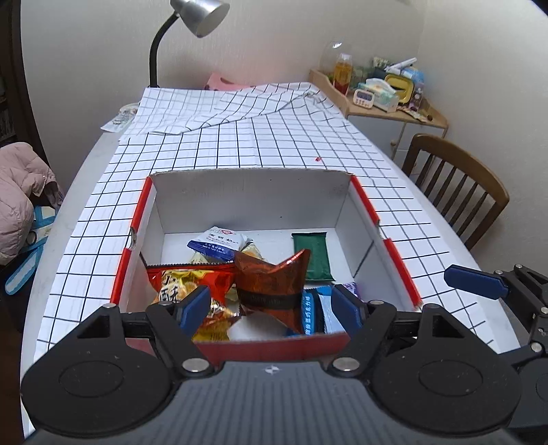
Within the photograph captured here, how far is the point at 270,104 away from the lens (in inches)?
29.96

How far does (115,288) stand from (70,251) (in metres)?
0.235

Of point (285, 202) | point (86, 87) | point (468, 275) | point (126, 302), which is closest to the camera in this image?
point (468, 275)

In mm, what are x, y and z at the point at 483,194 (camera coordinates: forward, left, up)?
(701, -784, 122)

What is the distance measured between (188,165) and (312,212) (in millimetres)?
286

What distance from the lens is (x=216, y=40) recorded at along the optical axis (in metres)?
0.769

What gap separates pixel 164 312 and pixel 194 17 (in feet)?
2.450

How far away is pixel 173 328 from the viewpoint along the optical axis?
0.078m

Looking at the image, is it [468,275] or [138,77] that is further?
[138,77]

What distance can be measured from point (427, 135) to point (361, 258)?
747 mm

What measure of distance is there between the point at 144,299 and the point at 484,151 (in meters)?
1.225

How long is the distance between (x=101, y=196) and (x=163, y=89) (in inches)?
19.57

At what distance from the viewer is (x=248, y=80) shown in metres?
0.919

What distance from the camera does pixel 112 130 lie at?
24.05 inches

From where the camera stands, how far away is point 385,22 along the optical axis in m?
0.799

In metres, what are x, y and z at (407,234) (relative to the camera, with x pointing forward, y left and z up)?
(0.415, -0.244, -0.013)

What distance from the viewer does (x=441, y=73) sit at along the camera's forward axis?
85.0 centimetres

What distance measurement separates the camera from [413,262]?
37.3cm

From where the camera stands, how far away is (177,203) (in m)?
0.331

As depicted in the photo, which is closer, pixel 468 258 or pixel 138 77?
pixel 468 258

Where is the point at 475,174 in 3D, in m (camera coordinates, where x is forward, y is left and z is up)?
(0.702, -0.748, 0.197)

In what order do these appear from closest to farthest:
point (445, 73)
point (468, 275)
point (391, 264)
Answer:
point (468, 275), point (391, 264), point (445, 73)

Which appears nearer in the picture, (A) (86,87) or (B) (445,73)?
(A) (86,87)
